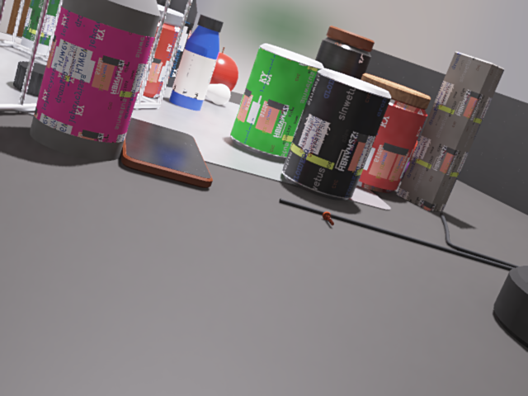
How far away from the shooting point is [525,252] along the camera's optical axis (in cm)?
70.6

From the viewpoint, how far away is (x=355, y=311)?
38.7cm

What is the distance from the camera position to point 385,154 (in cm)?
72.0

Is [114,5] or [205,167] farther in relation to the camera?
[205,167]

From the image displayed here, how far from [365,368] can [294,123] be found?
422 mm

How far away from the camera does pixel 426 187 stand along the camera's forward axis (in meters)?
0.74

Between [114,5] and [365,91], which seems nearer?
[114,5]

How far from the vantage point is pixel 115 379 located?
0.802 feet

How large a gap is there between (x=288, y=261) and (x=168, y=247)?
8.6 centimetres

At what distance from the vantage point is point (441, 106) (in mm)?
731

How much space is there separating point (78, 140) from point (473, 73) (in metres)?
0.43

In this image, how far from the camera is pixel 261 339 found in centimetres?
31.4

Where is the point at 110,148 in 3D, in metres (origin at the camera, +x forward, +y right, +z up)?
(0.502, -0.116, 0.037)

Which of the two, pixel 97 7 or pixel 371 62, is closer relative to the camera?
pixel 97 7

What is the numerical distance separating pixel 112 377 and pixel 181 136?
403 mm

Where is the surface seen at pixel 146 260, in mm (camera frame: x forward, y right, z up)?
(355, -63, -33)

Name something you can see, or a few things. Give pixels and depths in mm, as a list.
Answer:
- phone [164, 153]: 544 mm
- can [274, 101]: 696 mm

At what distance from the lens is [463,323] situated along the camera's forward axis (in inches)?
16.93
